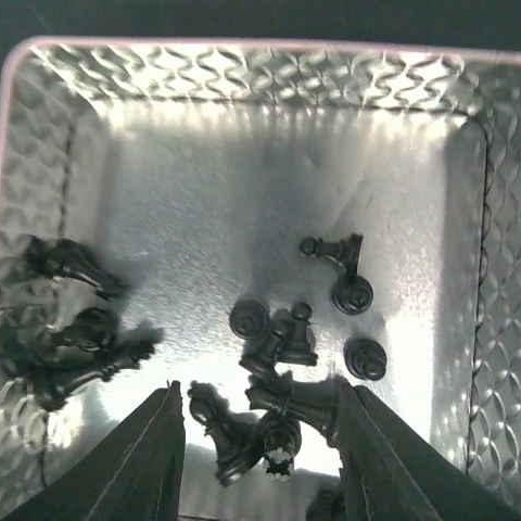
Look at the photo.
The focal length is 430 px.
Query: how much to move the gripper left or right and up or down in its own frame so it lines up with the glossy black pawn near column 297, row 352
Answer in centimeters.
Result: right: 1.5; down: 2.9
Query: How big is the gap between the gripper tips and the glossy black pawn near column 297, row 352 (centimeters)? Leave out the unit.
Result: 6.7
